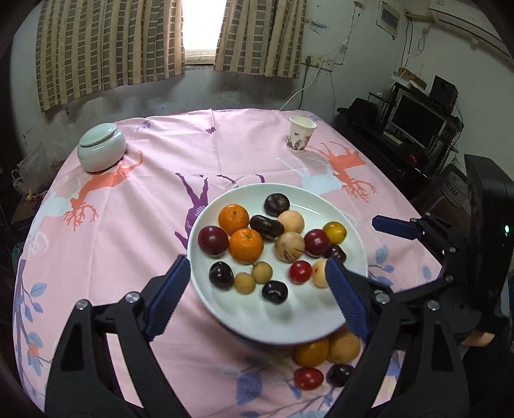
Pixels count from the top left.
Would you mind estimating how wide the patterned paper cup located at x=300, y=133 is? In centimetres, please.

5.8 centimetres

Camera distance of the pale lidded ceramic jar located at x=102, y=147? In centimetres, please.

33.2 centimetres

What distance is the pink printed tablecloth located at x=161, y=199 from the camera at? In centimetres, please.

32.7 centimetres

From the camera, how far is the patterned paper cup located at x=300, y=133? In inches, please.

17.9 inches

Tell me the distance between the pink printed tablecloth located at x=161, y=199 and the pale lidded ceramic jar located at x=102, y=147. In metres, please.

0.214 metres

